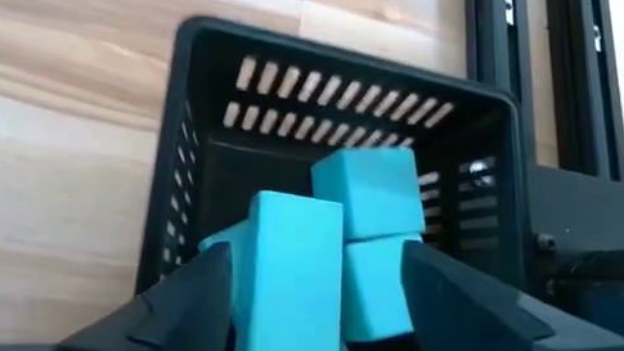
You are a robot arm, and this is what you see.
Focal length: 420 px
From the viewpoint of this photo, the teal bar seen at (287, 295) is 5 in away.
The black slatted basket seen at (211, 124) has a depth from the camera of 6 in.
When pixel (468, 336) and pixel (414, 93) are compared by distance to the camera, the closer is pixel (468, 336).
